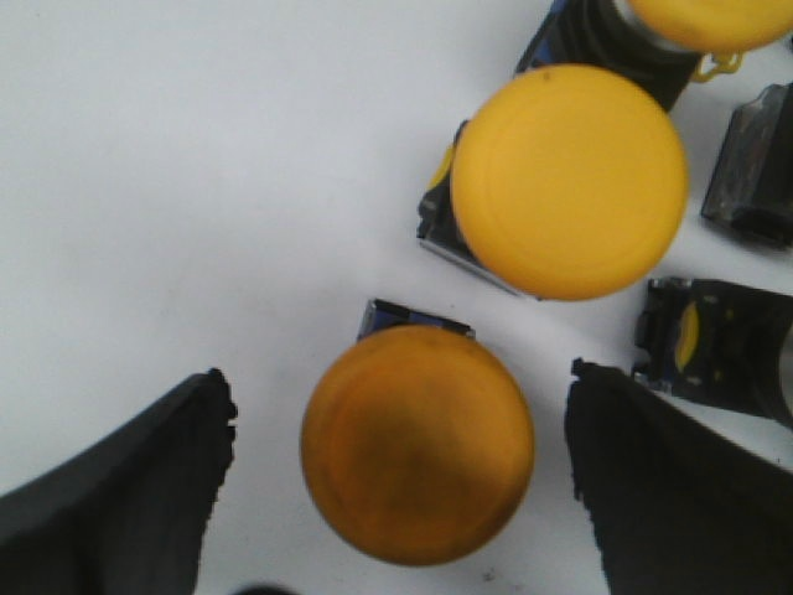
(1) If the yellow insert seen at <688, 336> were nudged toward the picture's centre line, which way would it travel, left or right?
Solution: left
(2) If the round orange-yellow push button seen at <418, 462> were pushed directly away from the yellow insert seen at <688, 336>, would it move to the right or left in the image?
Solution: left
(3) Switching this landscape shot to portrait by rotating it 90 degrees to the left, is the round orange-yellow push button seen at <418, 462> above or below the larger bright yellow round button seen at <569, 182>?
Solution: below
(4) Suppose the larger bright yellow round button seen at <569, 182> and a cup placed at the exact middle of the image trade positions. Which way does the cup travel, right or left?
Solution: right
